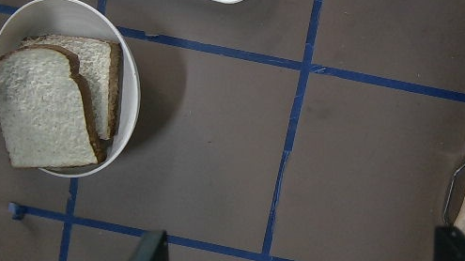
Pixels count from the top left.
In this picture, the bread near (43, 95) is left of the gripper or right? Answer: left
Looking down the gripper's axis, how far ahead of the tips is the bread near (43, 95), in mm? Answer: 313
